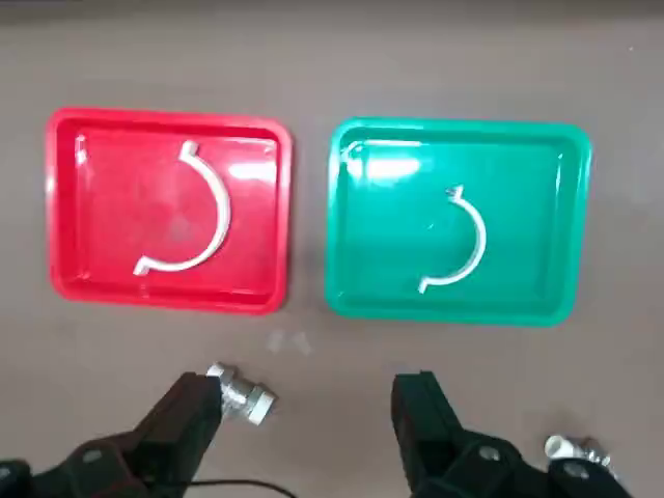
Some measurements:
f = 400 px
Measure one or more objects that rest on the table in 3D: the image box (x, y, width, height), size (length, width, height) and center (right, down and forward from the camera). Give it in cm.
green plastic tray: [326, 118, 265, 208], [33.1, 26.2, 2.3], [16.2, -3.4, 53.6] cm
red plastic tray: [46, 109, 247, 205], [33.6, 26.4, 2.3], [-22.6, -5.0, 55.5] cm

